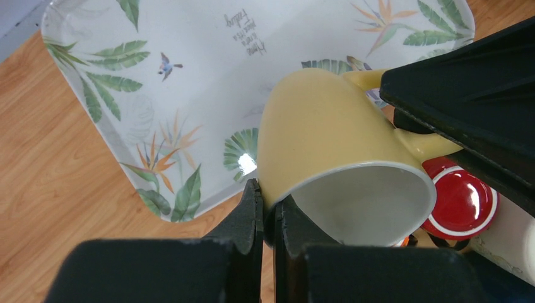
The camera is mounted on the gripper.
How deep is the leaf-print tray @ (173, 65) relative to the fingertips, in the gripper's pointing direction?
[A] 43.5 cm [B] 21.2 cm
[B]
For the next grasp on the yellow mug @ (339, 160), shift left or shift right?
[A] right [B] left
[A]
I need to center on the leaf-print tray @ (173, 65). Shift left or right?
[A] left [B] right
[A]
